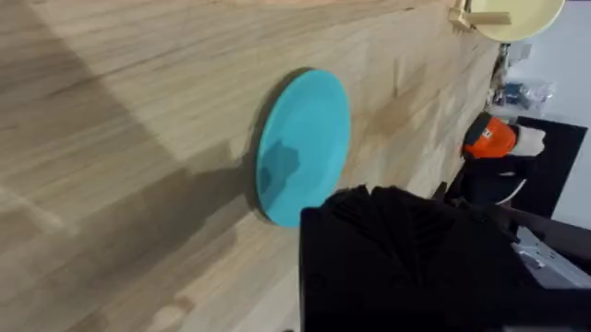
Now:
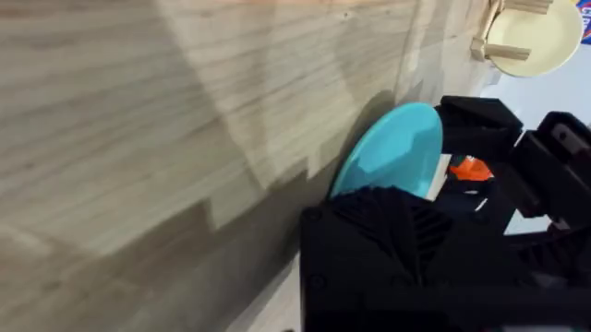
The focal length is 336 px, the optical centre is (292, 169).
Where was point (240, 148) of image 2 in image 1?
[113, 110]
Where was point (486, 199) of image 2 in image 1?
[524, 181]
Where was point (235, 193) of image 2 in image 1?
[119, 148]
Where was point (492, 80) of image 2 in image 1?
[521, 55]
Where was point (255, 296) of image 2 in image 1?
[180, 248]
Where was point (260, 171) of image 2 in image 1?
[147, 132]
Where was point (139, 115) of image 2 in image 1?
out of view
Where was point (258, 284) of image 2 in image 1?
[180, 237]
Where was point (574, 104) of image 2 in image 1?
out of view
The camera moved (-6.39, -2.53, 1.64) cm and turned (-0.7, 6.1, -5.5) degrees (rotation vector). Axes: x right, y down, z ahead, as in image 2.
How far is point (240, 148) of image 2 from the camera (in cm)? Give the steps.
In image 1: (113, 110)
Lens distortion: small
Corrected for the turn = (113, 110) rotated by (0.7, -6.1, 5.5) degrees = (71, 82)
Disparity in x = 71 - 240 = -169 px
Pixels from centre = 71 - 292 = -221 px
Depth = (focal length * move right - pixels from centre * move ahead) / disparity = (336 * (-6.39) - (-221) * 1.64) / (-169) = (-2147.04 - (-362.44)) / (-169) = -1784.6 / (-169) = 10.6 cm
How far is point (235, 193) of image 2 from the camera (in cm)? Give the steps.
In image 1: (119, 148)
Lens distortion: small
Corrected for the turn = (119, 148) rotated by (0.7, -6.1, 5.5) degrees = (74, 123)
Disparity in x = 74 - 235 = -161 px
Pixels from centre = 74 - 292 = -218 px
Depth = (focal length * move right - pixels from centre * move ahead) / disparity = (336 * (-6.39) - (-218) * 1.64) / (-161) = (-2147.04 - (-357.52)) / (-161) = -1789.52 / (-161) = 11.1 cm
